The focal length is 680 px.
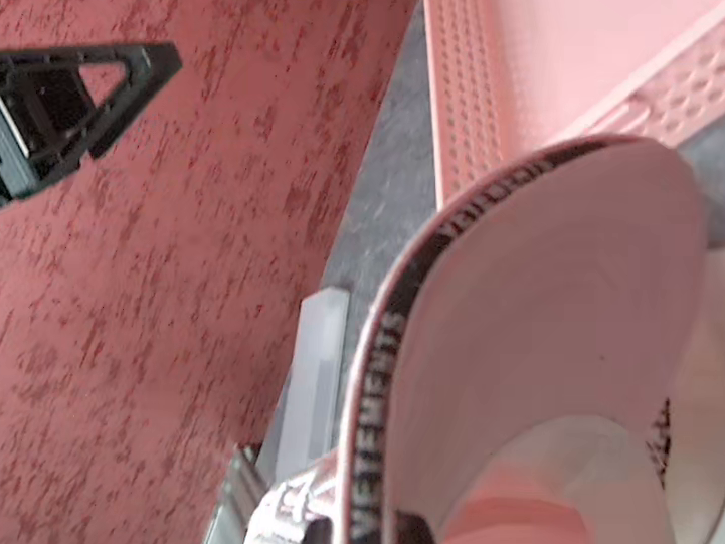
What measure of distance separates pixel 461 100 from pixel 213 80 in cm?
37.5

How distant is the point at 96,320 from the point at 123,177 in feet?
0.53

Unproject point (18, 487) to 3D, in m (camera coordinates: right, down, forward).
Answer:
(-0.398, 0.225, 0.820)

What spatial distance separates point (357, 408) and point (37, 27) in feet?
2.54

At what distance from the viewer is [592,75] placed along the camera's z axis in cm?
50.2

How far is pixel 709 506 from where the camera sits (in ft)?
1.18

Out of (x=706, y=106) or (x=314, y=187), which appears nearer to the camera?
(x=706, y=106)

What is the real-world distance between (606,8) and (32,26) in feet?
1.95

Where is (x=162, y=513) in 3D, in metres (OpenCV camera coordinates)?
(-0.254, 0.277, 0.905)

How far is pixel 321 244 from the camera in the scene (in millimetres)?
916

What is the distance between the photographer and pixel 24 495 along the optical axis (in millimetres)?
825

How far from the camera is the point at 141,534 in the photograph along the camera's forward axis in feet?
2.95

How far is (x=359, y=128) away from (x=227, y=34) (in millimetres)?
210

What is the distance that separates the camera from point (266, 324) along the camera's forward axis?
908mm

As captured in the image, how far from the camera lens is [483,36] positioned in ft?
2.03

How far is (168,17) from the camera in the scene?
0.77 meters

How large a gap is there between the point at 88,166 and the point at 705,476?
0.67m

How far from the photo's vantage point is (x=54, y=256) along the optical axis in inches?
30.60

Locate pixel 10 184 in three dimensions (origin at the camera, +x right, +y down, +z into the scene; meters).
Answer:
(-0.170, -0.041, 0.323)
